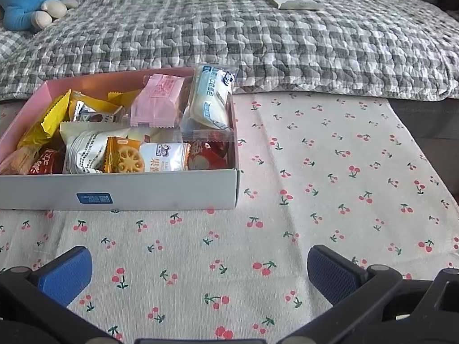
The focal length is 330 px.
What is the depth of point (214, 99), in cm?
30.0
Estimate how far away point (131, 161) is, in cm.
27.9
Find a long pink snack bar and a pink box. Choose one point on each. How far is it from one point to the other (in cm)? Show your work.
Long pink snack bar: at (156, 108), depth: about 27.8 cm
Pink box: at (191, 188), depth: about 27.1 cm
Difference in the image plane: about 7.4 cm
Depth difference = 27.8 - 27.1 = 0.7 cm
Total distance = sqrt(difference in the image plane^2 + depth difference^2) = sqrt(7.4^2 + 0.7^2) = 7.4 cm
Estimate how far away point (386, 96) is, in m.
0.402
